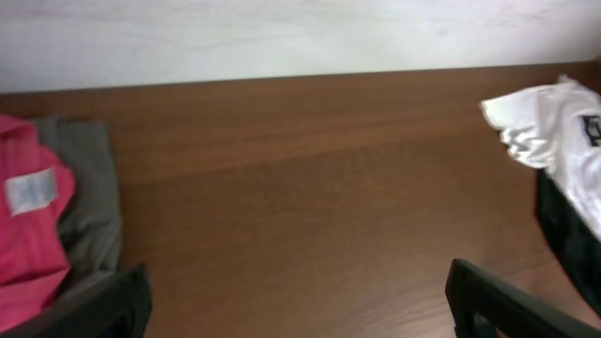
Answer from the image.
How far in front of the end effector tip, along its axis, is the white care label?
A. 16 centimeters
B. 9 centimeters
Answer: A
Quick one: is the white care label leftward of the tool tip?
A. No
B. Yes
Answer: B
